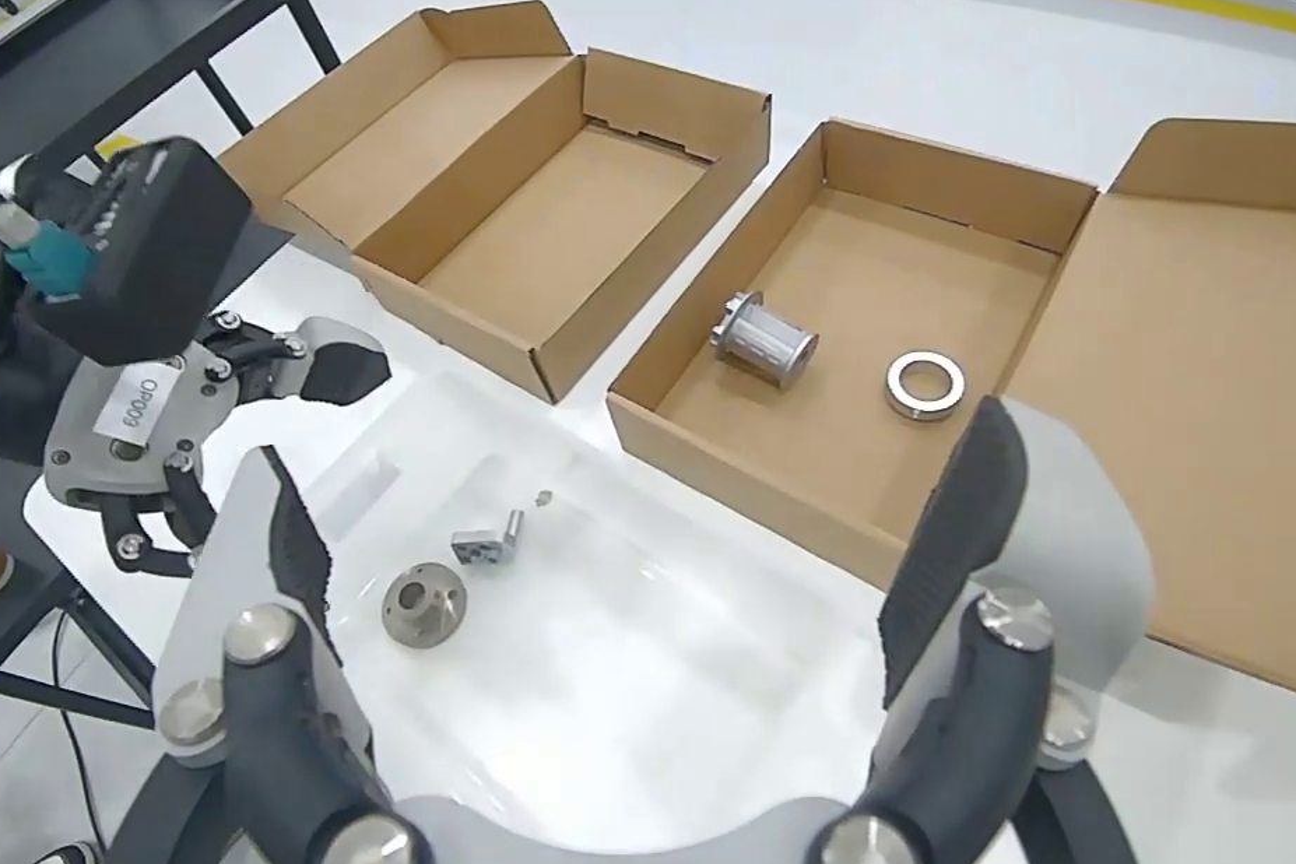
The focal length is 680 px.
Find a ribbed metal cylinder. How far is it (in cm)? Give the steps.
Location: (768, 340)
Edges: (723, 316), (807, 363)
Apparent size = √((807 − 723)² + (363 − 316)²) = 96 px
Actual size ≈ 6.4 cm
Distance from the camera = focal length × actual size / apparent size = 680 × 6.4 / 96 = 45.3 cm
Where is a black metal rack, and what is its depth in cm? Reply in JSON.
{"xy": [59, 14], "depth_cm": 80.9}
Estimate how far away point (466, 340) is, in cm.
51.0
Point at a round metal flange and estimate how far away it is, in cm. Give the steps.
Location: (425, 607)
Edges: (397, 577), (453, 633)
Apparent size = √((453 − 397)² + (633 − 577)²) = 79 px
Actual size ≈ 5.0 cm
Distance from the camera = focal length × actual size / apparent size = 680 × 5.0 / 79 = 43.0 cm
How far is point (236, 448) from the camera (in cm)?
52.6
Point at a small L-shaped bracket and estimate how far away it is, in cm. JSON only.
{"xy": [490, 537], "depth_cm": 43.7}
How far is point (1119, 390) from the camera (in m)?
0.347
